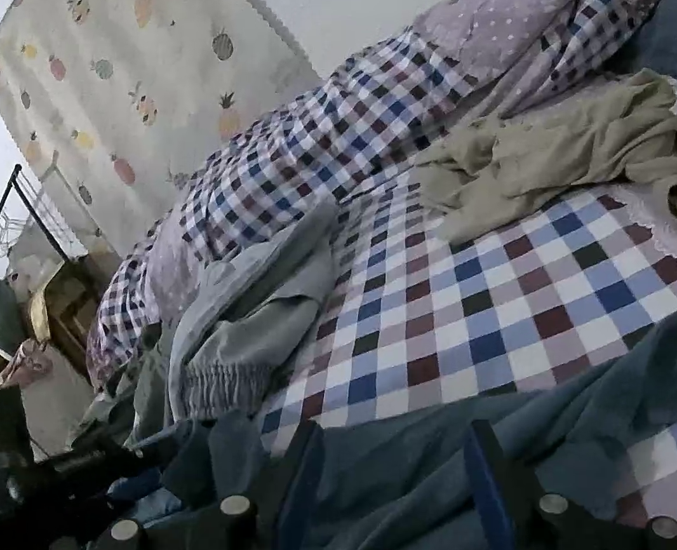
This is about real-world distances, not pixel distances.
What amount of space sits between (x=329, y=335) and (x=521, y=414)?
237 mm

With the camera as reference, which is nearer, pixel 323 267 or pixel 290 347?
pixel 290 347

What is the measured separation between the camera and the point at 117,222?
56.32 inches

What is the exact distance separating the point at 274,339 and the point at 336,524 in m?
0.22

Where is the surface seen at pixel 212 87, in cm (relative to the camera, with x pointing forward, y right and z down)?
(113.4, -42.5, -61.7)

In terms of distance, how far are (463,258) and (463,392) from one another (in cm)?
15.3

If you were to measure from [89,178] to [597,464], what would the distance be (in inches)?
69.23

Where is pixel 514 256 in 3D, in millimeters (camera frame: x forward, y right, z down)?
(311, 149, -18)

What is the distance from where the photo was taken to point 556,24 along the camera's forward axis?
512 millimetres

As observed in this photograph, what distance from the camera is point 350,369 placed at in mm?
316

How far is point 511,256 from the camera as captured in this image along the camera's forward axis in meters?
0.31

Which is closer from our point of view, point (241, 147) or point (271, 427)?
point (271, 427)

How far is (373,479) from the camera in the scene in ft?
0.60

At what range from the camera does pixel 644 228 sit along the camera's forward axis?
23.4cm

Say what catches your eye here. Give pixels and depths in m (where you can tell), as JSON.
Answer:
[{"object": "fruit-print curtain", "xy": [104, 47]}, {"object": "checked sheet", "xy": [466, 295], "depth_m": 0.310}, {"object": "crumpled beige garment", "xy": [593, 155], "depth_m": 0.279}]

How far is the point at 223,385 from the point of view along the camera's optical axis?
1.138 feet

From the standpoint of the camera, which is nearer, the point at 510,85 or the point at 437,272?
the point at 437,272

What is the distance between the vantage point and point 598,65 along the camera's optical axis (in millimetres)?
551
